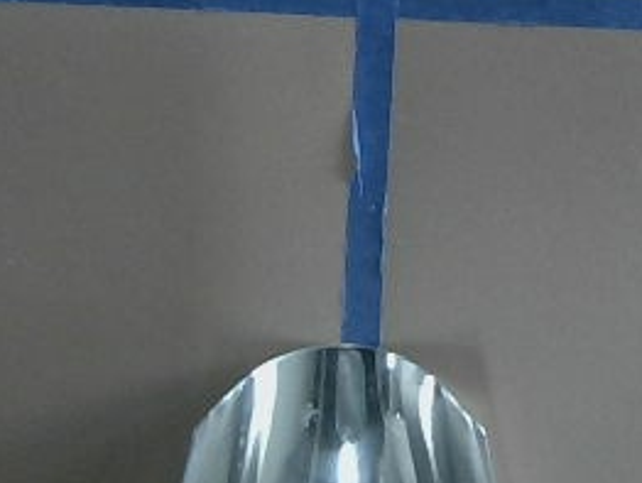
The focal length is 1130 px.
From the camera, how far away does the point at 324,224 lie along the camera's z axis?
0.296 m

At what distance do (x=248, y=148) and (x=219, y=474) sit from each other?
81 millimetres

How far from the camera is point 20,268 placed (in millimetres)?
304

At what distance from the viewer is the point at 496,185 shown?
0.291m

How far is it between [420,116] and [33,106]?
0.322 ft

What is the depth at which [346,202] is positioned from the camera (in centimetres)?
29.5

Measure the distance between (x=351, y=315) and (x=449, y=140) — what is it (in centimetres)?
5.2

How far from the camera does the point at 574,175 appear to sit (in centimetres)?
28.9

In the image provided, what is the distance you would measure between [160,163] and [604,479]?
0.470 ft

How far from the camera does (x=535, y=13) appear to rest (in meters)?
0.283

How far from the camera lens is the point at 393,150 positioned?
0.292m

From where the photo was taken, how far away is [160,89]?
0.962 ft

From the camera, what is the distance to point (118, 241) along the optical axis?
30.1 centimetres

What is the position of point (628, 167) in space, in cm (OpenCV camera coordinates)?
(8.0, -1.9, 28.8)

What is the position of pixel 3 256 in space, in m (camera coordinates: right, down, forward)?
(-0.080, 0.003, 0.304)

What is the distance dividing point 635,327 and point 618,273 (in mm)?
15

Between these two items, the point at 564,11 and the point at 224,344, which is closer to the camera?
the point at 564,11

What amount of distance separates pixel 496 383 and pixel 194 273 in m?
0.084

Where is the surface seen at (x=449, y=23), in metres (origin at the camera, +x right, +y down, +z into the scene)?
(0.033, -0.056, 0.285)

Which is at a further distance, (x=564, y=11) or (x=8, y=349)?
(x=8, y=349)
